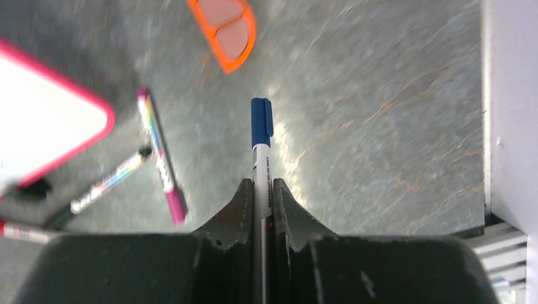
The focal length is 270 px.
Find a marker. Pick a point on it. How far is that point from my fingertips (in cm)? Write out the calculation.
Where the fingertips would meet: pixel (265, 184), depth: about 14.9 cm
Marker: pixel (146, 109), depth: about 25.2 cm
Forward = object depth - fingertip depth = 25.2 - 14.9 = 10.3 cm
Right of the fingertips: about -11.0 cm
Down from the fingertips: about -5.8 cm
Total distance = sqrt(forward^2 + right^2 + down^2) = sqrt(10.3^2 + (-11.0)^2 + (-5.8)^2) = 16.1 cm
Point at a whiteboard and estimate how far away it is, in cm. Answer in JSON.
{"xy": [56, 118], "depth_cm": 20.6}
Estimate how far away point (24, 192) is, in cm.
24.6
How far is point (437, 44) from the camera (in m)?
0.26
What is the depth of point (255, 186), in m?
0.13
